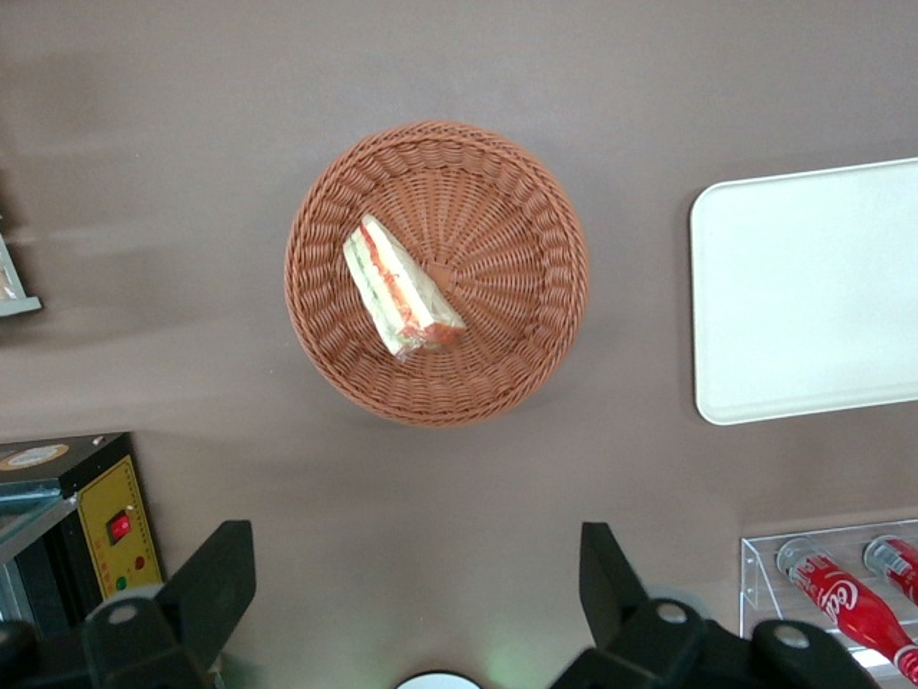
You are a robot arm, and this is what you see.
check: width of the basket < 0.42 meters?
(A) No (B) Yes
(B)
